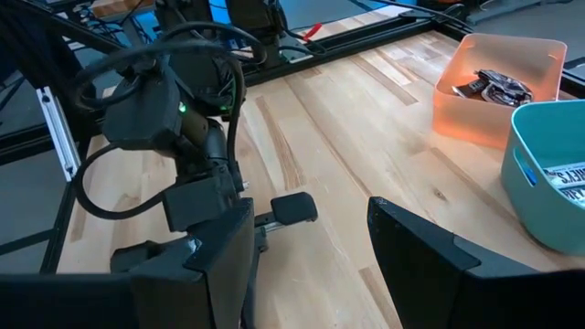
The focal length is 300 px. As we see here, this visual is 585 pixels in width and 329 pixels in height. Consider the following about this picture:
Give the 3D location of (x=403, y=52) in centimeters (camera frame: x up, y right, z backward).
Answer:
(21.6, 22.3, -58.3)

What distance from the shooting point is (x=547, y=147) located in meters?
0.333

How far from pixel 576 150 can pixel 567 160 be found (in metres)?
0.014

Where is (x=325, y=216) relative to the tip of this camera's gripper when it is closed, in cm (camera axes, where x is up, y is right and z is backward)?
(-4.4, 3.0, -23.4)

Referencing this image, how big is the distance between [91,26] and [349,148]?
1534 millimetres

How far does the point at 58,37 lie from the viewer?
1.517ft

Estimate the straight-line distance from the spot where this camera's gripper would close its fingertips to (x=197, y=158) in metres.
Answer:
0.171

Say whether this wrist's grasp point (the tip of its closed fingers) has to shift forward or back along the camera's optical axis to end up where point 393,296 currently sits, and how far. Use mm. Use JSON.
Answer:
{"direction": "back", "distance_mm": 21}

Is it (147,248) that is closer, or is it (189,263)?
(189,263)

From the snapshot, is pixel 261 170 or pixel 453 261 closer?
pixel 453 261

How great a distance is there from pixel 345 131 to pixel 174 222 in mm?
296

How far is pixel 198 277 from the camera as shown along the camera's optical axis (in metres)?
0.056

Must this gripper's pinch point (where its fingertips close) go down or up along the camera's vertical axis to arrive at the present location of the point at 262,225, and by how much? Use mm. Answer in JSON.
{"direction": "down", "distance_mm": 40}

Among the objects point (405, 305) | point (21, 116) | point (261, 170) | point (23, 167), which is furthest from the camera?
point (21, 116)

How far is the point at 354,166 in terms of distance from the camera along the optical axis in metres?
0.391

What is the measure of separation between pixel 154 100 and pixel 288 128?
26.7cm

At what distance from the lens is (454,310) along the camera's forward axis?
0.062 m

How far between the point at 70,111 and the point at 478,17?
2.958 m

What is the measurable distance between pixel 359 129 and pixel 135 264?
1.086 ft

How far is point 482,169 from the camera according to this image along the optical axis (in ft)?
1.168

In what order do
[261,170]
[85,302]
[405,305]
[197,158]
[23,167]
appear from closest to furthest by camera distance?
[85,302], [405,305], [197,158], [261,170], [23,167]

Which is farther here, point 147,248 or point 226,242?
point 147,248

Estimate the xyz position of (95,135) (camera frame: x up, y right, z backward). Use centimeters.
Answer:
(4.8, -35.3, -53.5)

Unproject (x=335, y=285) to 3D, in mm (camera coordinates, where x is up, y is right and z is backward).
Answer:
(-119, 43, -285)

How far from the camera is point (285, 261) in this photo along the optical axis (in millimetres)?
310

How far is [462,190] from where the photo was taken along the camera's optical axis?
339 mm

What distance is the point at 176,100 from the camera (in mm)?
225
